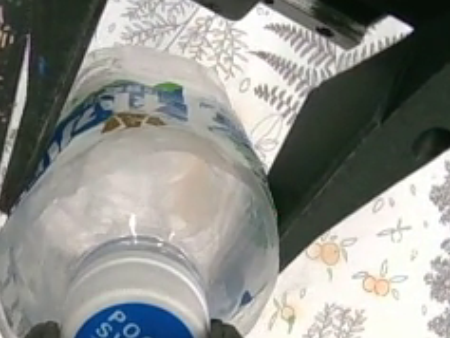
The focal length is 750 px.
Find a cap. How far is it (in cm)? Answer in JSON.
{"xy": [133, 325], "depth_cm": 14.0}
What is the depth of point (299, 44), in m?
0.442
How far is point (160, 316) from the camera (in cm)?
14.0
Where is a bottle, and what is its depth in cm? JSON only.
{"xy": [137, 240], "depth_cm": 15.9}
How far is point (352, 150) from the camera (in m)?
0.170
